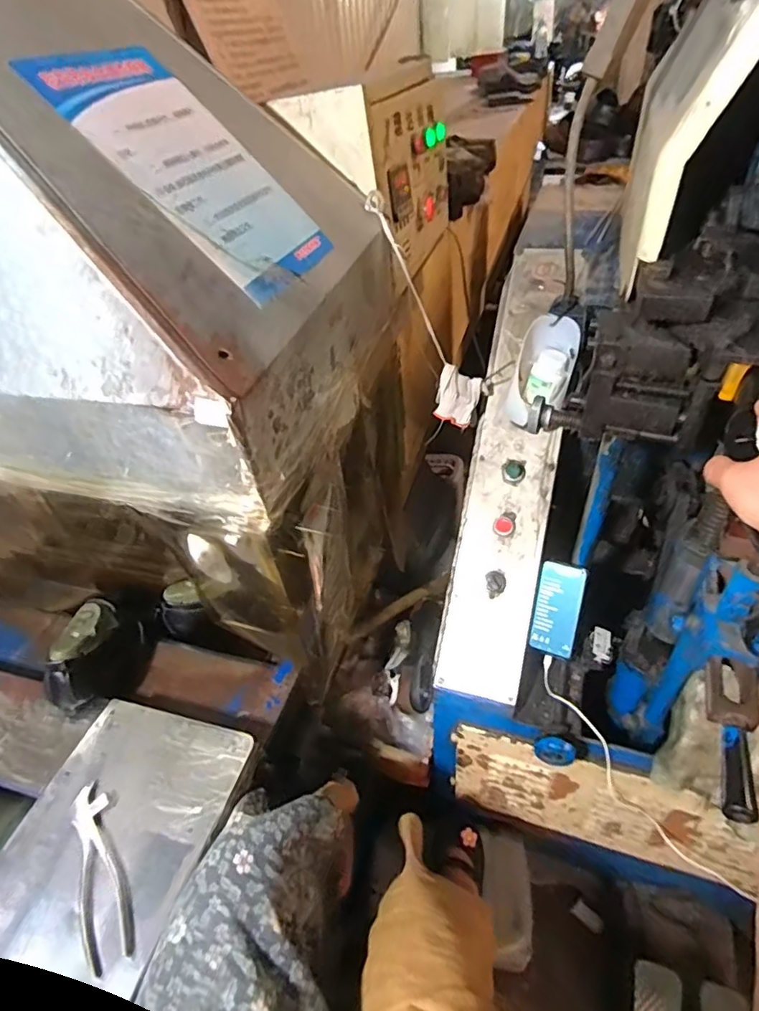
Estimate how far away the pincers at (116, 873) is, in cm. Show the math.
Opposite edges: (82, 787), (102, 979)
Real span ≈ 21.0 cm
Span in pixels = √((102 - 82)² + (979 - 787)²) = 193 px
Focal length ≈ 560 px
Depth = focal length · real span / span in pixels = 560 · 21.0 / 193 = 60.9 cm
